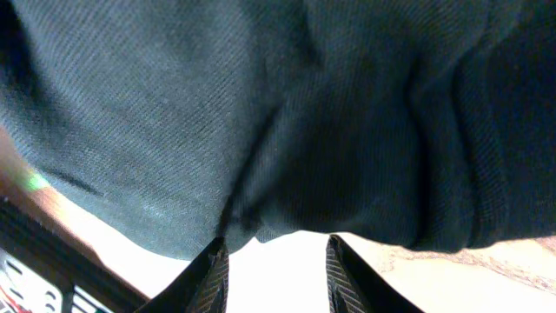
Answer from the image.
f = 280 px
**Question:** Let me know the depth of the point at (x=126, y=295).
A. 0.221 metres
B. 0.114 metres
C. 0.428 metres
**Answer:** A.

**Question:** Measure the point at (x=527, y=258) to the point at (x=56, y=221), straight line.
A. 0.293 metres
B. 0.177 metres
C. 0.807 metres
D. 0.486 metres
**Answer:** A.

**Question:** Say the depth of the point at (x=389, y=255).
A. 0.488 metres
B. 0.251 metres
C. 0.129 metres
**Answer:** C.

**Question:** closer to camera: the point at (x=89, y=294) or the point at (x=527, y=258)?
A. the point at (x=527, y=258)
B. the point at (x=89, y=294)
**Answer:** A.

